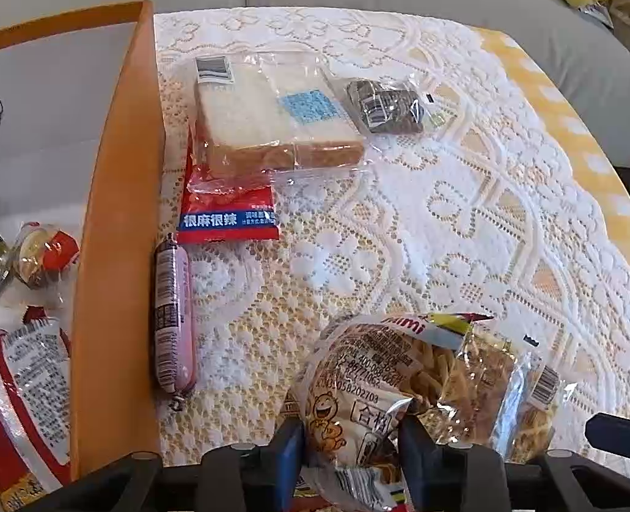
By my estimate, pixel (25, 418) is one hundred seventy-eight millimetres from the camera.
The 3D distance between pixel (34, 314) and pixel (25, 418) comes to sixty-three millimetres.
In camera coordinates, pixel (610, 3) has a depth of seven hundred thirty-eight millimetres.
The distance from pixel (117, 381) to pixel (239, 377) is ninety-three millimetres.
